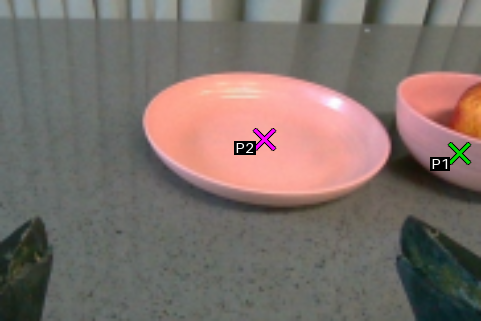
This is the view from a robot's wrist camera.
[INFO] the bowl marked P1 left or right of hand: Right
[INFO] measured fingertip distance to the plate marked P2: 25.9 centimeters
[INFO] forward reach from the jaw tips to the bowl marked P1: 14.5 centimeters
